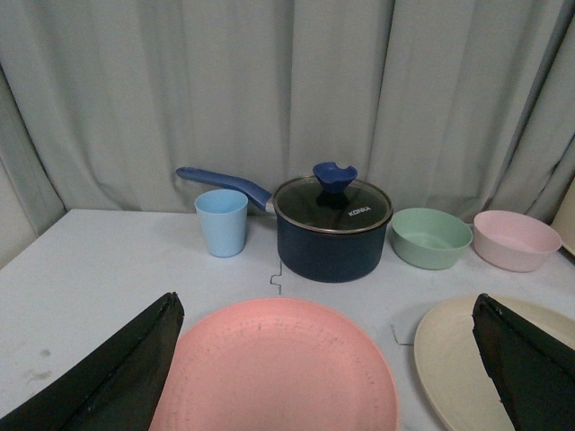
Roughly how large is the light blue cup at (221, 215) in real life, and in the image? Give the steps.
True span ≈ 10.3 cm
Edge pixels: (221, 189), (221, 256)
Span in the image = 256 − 189 = 67 px
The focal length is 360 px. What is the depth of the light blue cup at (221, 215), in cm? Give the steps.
Depth = focal length × true span ÷ span in the image = 360 × 10.3 ÷ 67 = 55.3 cm
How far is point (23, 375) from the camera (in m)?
0.373
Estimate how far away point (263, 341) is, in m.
0.408
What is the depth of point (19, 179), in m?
0.554
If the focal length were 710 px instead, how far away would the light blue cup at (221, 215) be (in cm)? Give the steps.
Depth = focal length × true span ÷ span in the image = 710 × 10.3 ÷ 67 = 109.1 cm
